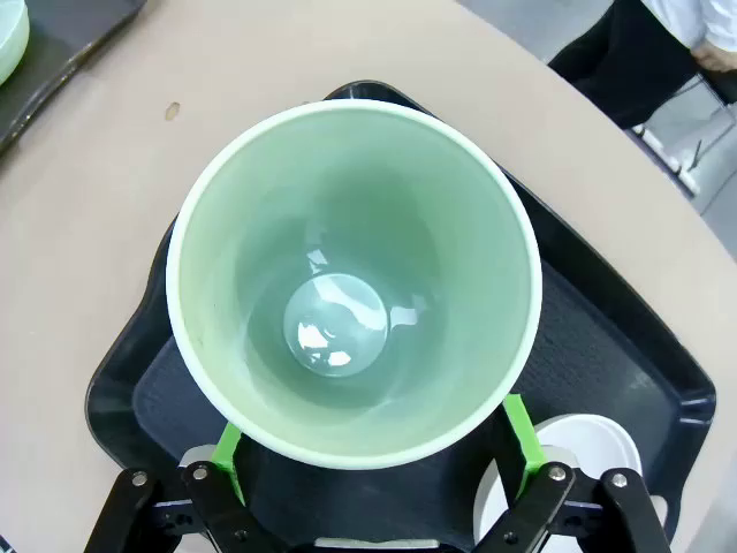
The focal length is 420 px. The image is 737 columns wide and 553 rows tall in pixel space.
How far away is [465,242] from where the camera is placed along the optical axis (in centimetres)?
11.6

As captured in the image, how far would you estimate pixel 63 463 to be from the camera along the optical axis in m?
0.210

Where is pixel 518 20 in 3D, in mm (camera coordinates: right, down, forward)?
(531, -973, 1257)

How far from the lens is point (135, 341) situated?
0.700 feet

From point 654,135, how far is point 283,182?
173.8cm

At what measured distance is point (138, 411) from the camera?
0.222 meters

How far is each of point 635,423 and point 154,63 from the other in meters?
0.466

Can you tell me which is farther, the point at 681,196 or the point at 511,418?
the point at 681,196

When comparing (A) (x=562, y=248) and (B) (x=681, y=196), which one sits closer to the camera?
(A) (x=562, y=248)

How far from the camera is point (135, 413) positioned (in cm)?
22.1

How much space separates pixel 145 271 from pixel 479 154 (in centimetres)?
22.5

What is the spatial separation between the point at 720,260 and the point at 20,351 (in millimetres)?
597

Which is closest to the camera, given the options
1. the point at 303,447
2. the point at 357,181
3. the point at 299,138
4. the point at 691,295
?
the point at 303,447

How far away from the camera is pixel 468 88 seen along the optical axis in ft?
0.958

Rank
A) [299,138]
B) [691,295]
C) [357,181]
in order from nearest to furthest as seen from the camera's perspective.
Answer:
[299,138], [357,181], [691,295]

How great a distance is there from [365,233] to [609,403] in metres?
0.236

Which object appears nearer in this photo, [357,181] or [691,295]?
[357,181]

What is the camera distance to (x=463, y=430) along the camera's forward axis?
8.5cm

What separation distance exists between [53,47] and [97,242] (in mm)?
209

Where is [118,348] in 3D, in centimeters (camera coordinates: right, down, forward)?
(-14.6, 3.6, 20.6)

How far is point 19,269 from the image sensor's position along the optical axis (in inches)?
8.87

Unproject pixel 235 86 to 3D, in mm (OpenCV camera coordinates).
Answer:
(-100, -143, 268)

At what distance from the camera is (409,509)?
23.5cm
